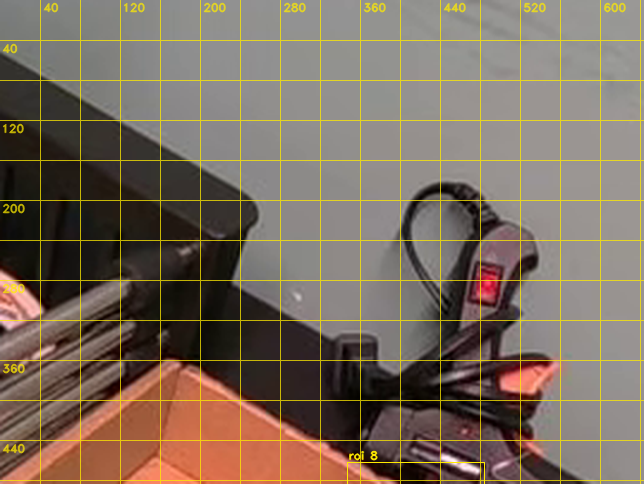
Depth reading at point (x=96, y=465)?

Approx. 28.8 centimetres.

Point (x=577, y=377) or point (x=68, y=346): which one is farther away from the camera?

Point (x=577, y=377).

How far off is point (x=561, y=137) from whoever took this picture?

Approx. 34.3 centimetres.

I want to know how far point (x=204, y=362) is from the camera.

Approx. 38.4 centimetres.

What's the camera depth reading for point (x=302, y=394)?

Approx. 38.4 centimetres.

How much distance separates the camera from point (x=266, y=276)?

Approx. 42.8 centimetres.

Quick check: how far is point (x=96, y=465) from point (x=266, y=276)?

Approx. 15.6 centimetres.

